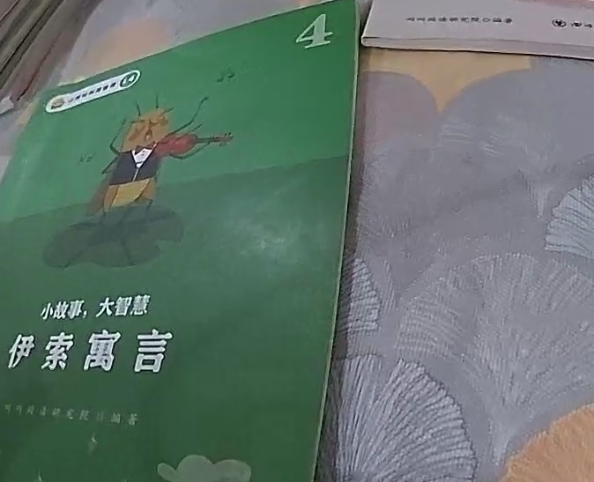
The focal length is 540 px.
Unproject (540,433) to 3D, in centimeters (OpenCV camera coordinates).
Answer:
(5.4, 3.8, 10.5)

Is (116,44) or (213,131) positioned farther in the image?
(116,44)

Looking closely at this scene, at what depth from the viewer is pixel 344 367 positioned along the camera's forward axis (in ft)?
0.424

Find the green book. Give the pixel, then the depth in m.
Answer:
(155, 329), 0.155 m

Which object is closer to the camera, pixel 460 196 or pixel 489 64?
pixel 460 196

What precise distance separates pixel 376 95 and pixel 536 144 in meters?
0.055

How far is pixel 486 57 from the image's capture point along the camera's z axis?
170mm

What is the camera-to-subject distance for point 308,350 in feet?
0.441

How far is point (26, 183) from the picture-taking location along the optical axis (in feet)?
0.747

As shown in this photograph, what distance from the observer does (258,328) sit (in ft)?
0.468

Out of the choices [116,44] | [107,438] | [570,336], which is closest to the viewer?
[570,336]

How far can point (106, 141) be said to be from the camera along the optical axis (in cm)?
21.7

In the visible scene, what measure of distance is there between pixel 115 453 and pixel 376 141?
12.0 centimetres

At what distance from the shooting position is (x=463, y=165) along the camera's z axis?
0.491ft

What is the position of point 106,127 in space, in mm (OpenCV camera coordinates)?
(-80, -52, 223)

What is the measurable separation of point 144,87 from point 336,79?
0.297ft

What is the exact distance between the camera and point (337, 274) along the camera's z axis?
0.470 feet

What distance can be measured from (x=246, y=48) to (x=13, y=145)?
0.439 feet
